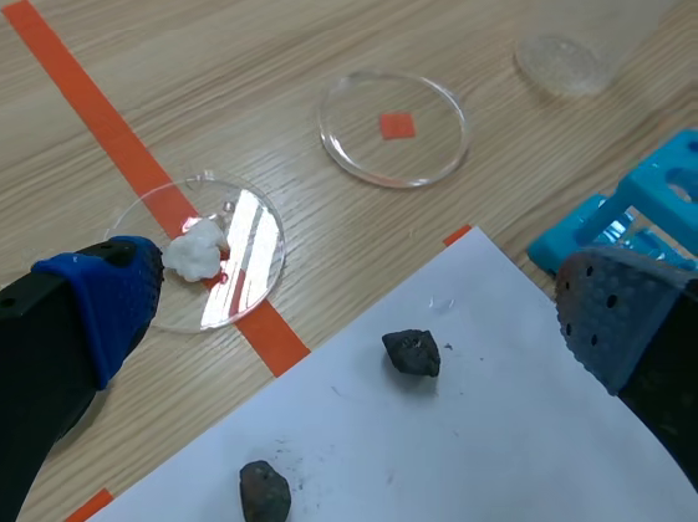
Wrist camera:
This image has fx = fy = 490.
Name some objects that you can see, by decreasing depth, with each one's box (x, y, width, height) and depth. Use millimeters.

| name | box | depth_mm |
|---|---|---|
| clear petri dish | [317, 70, 152, 119] | 298 |
| clear petri dish | [106, 172, 179, 161] | 248 |
| white cotton ball | [163, 220, 65, 62] | 235 |
| orange tape strip | [2, 0, 308, 377] | 229 |
| black rock | [382, 329, 58, 49] | 213 |

